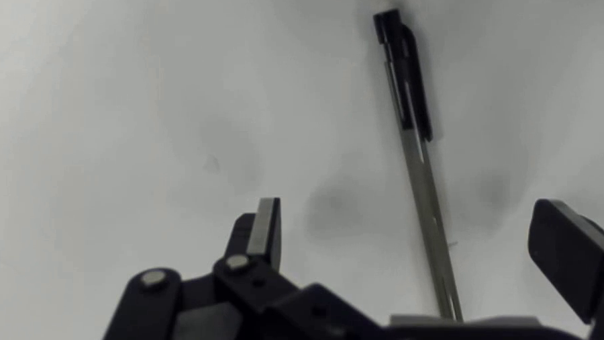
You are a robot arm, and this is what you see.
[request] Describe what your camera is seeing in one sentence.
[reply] A pen with a black cap and a clear barrel lies on a plain pale surface, with the black jaws of my gripper on either side of the lower part of the view.
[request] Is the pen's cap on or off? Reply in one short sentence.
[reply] The cap is on the pen.
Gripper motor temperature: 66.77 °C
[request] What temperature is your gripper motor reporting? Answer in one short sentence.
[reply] My gripper motor is reporting 66.77 °C.
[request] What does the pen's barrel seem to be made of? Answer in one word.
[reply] Plastic
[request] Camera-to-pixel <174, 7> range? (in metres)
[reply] ~0.156 meters.
